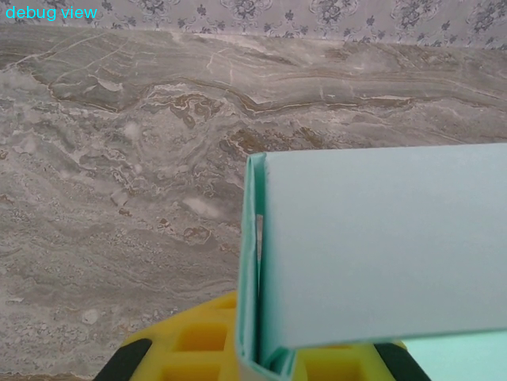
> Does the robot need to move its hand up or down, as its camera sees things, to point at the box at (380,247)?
up
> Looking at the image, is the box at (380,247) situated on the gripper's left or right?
right
